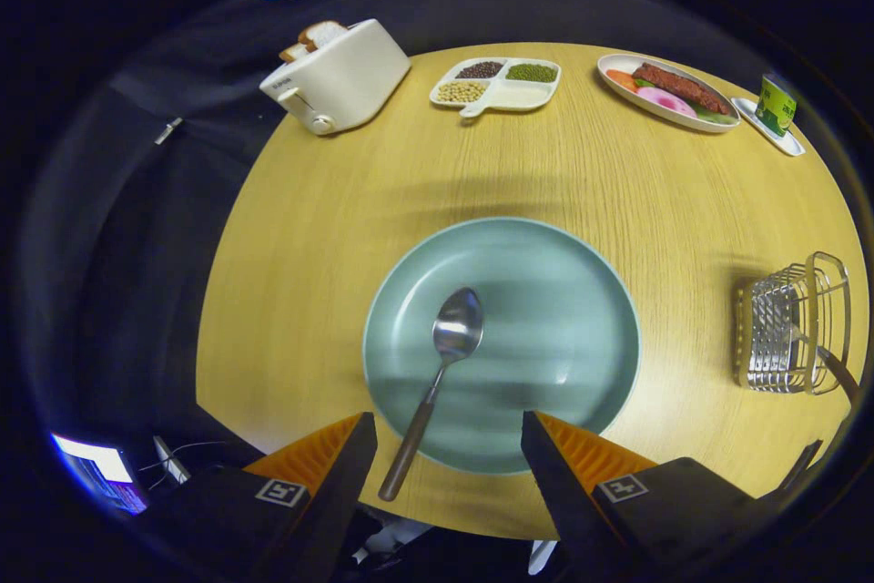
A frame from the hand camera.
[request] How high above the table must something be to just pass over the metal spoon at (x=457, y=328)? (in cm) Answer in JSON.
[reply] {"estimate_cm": 5.1}
